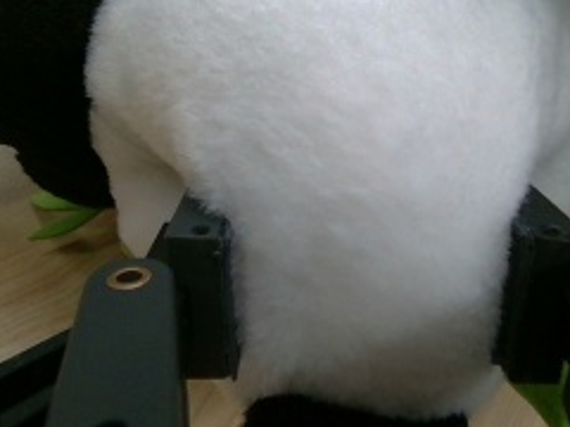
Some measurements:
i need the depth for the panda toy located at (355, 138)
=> 85 mm
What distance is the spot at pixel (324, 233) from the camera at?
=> 82 mm
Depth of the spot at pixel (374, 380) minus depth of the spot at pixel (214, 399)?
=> -92 mm
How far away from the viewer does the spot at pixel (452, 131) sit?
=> 87 mm
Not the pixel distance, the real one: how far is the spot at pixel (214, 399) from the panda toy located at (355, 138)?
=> 124 mm
